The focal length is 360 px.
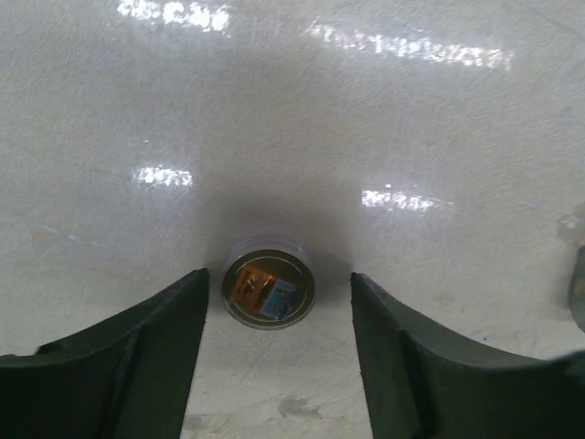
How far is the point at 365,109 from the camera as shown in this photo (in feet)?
0.425

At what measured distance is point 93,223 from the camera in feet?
0.468

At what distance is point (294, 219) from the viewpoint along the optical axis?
0.145 meters

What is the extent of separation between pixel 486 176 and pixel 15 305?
20.8 cm

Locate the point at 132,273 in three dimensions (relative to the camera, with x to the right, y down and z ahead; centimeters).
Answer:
(-7.1, 2.2, 15.1)

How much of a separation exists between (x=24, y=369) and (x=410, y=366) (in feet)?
0.222

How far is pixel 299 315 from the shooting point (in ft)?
0.475

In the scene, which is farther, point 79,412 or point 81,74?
point 81,74

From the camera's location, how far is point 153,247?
0.147 m

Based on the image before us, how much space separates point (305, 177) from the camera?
13.8cm

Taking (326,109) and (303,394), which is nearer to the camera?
(326,109)

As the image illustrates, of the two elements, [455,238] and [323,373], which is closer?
[455,238]

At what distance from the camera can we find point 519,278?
6.25 inches

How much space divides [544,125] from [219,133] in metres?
0.123

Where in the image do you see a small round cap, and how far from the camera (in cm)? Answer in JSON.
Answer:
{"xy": [268, 285], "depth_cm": 13.9}

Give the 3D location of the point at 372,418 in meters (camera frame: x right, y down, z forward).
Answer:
(0.023, 0.062, 0.111)

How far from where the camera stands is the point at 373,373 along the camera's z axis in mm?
108

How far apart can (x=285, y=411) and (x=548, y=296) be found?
14.0cm
